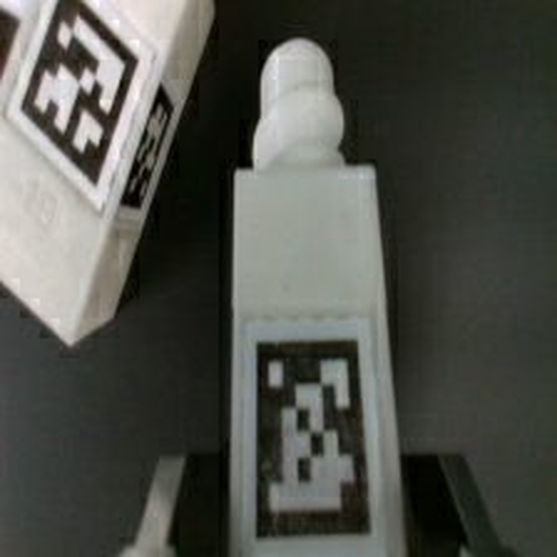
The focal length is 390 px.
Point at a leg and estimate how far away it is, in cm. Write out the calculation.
Location: (304, 324)
Edges: (232, 298), (384, 298)
Size in the image = 384 - 232 = 152 px
Actual size ≈ 2.9 cm
Distance = focal length × actual size / size in the image = 390 × 2.9 / 152 = 7.4 cm
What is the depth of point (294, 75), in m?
0.089
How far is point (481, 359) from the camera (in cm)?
13.5
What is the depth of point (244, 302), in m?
0.074
